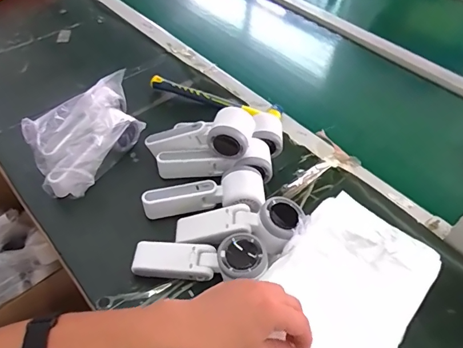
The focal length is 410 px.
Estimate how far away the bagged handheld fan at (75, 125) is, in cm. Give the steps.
Edge pixels: (43, 175), (145, 122)
True span ~ 17.8 cm
Span in pixels = sqrt((145 - 43)**2 + (175 - 122)**2) = 115 px
Distance = focal length * true span / span in pixels = 410 * 17.8 / 115 = 63.5 cm
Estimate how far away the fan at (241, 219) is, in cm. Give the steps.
Edge pixels: (178, 219), (293, 235)
True span ~ 14.9 cm
Span in pixels = sqrt((293 - 178)**2 + (235 - 219)**2) = 116 px
Distance = focal length * true span / span in pixels = 410 * 14.9 / 116 = 52.7 cm
